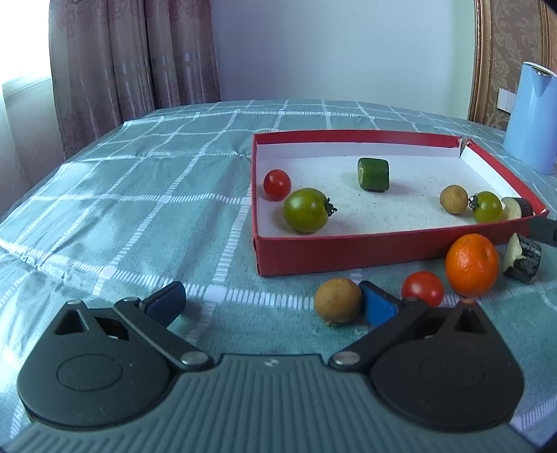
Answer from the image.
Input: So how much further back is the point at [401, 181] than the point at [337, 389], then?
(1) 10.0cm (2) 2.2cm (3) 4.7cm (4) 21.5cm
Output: (4) 21.5cm
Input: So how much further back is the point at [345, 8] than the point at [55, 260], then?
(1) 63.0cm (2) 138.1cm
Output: (1) 63.0cm
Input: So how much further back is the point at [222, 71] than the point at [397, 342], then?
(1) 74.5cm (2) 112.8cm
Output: (2) 112.8cm
